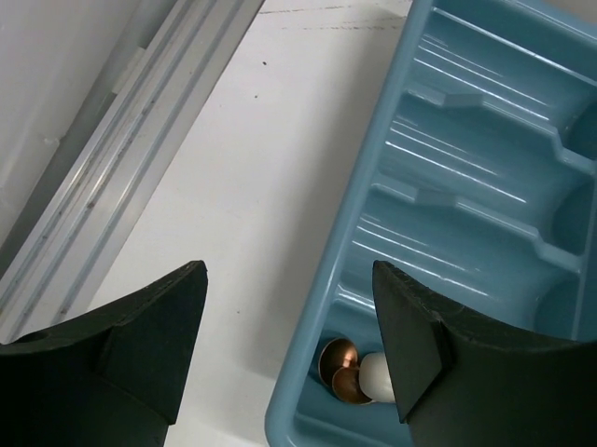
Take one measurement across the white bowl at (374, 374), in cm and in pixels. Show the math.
Physical size ≈ 4.3 cm
Edge pixels: (369, 354), (379, 401)
Apparent size = √((379 − 369)² + (401 − 354)²) = 48 px
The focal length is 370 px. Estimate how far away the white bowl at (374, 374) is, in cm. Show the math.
Distance = focal length × physical size / apparent size = 370 × 4.3 / 48 = 33.1 cm
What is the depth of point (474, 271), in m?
0.403
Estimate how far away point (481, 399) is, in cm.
6.2
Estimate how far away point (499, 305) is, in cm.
40.5
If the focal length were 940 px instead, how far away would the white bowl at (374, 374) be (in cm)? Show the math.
Distance = focal length × physical size / apparent size = 940 × 4.3 / 48 = 84.2 cm
